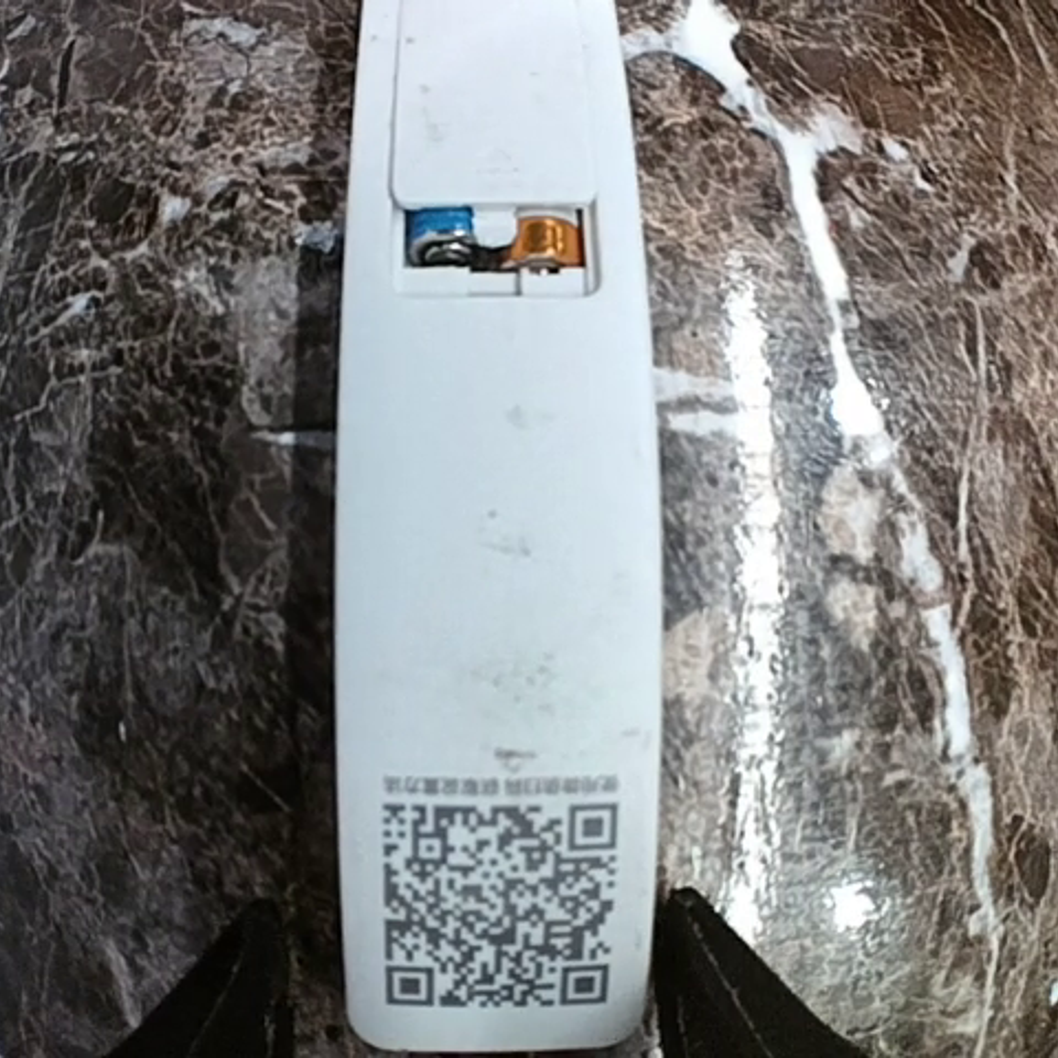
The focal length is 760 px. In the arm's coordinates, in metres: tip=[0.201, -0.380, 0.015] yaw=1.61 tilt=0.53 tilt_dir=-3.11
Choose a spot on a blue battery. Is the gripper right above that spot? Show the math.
Blue battery: at (439, 232)
Going straight down, the gripper lands at: (475, 932)
Offset right in the image ≈ -0.003 m
Offset up in the image ≈ 0.087 m
Image right, in the arm's axes = (cos(yaw), sin(yaw)) = (cos(1.61), sin(1.61)) = (-0.039, 0.999)
Image up, in the arm's axes = (-sin(yaw), cos(yaw)) = (-0.999, -0.039)
Move = offset right × image right + offset up × image up = -0.003 × (-0.039, 0.999) + 0.087 × (-0.999, -0.039) = (-0.087, -0.006) m
New position = tip + move = (0.201, -0.380) + (-0.087, -0.006) = (0.114, -0.386) m
Length of the move = √((-0.087)² + (-0.006)²) = 0.087 m
Lined up (within 0.02 m)? 0.087 ≥ 0.02, so no
